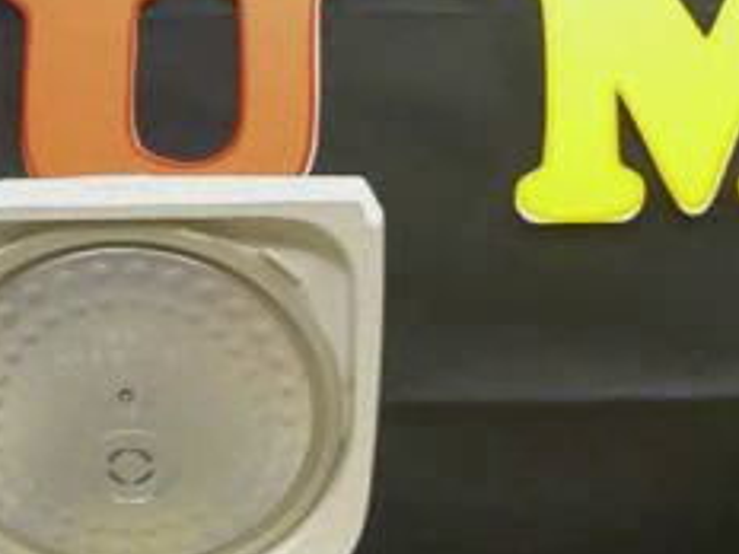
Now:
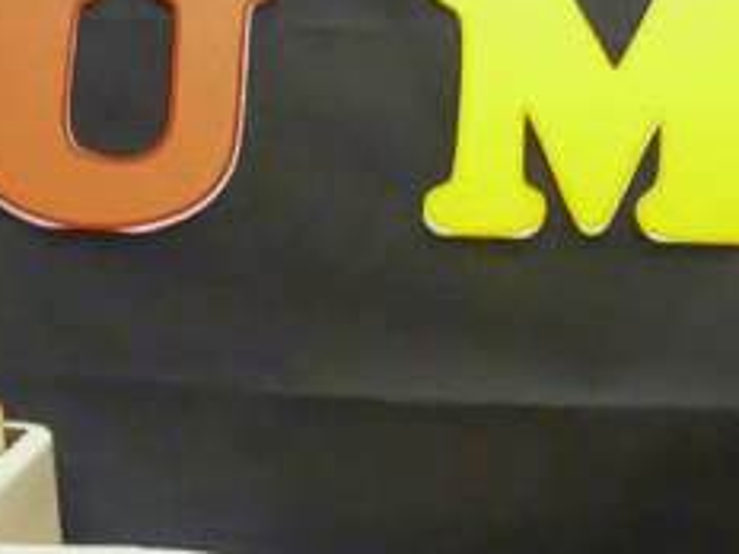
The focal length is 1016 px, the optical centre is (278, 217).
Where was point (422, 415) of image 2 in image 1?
[527, 416]
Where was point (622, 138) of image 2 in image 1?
[719, 110]
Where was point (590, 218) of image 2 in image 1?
[692, 197]
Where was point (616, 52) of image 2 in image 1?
[705, 21]
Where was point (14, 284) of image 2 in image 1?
hidden
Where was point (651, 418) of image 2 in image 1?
out of view
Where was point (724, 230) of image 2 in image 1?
out of view
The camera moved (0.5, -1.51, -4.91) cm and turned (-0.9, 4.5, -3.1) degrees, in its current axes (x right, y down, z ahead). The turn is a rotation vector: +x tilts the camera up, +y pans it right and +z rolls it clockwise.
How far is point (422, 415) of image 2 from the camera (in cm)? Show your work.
Match in image 1: (527, 416)
Lens distortion: too large to triangulate
Depth by eye ≈ 88.9 cm
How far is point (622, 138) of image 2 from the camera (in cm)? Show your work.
Match in image 1: (719, 110)
Lens distortion: too large to triangulate
Depth by eye ≈ 87.5 cm
